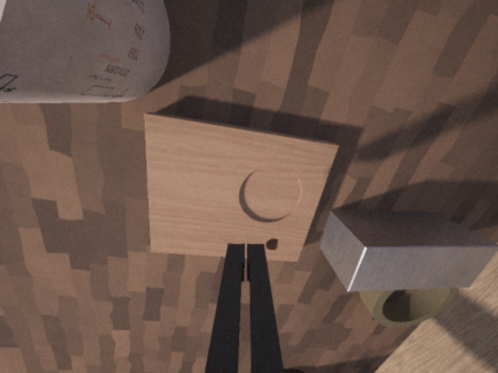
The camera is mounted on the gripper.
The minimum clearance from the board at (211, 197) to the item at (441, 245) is 24 mm.
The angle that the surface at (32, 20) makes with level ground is 89 degrees.
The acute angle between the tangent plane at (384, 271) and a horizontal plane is 0 degrees.
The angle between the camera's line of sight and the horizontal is 66 degrees.
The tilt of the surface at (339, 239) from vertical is 0 degrees.
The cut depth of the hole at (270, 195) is 3 mm.
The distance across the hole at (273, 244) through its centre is 13 mm.
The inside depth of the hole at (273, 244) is 12 mm.
